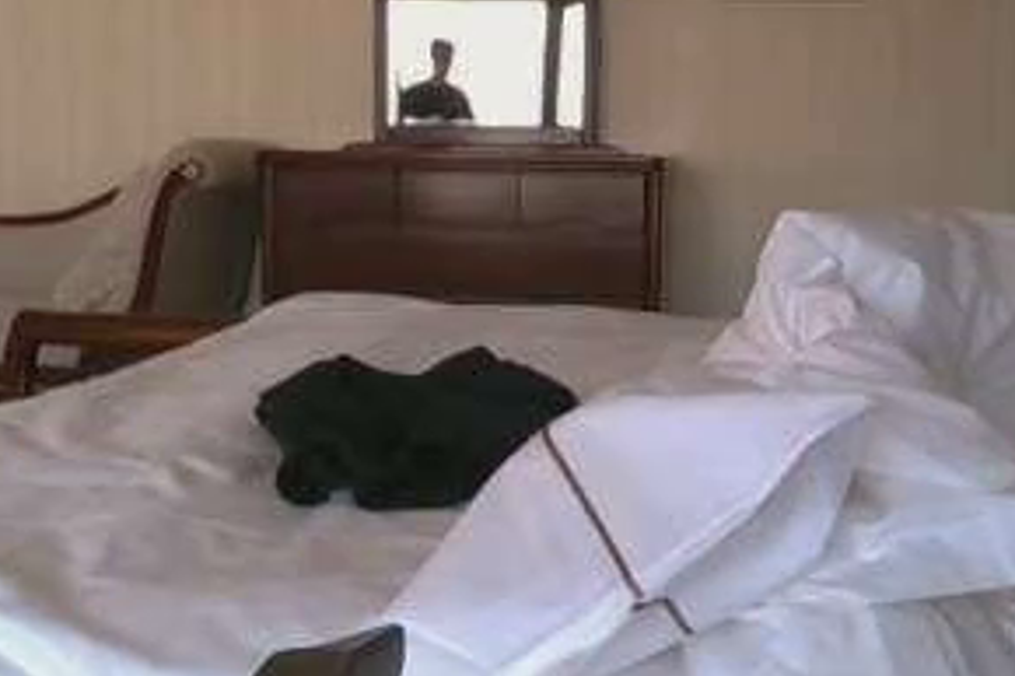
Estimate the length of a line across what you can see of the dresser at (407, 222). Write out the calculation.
Actual size ~ 109.9 cm
Edge pixels: (262, 220), (658, 228)
Apparent size = sqrt((658 - 262)**2 + (228 - 220)**2) = 396 px
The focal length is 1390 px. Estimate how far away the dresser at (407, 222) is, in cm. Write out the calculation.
Depth = focal length * actual size / apparent size = 1390 * 109.9 / 396 = 385.8 cm
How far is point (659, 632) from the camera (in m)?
0.699
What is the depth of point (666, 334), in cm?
202.7
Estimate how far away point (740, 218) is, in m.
4.244
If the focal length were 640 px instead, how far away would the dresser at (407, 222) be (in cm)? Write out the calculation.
Depth = focal length * actual size / apparent size = 640 * 109.9 / 396 = 177.6 cm
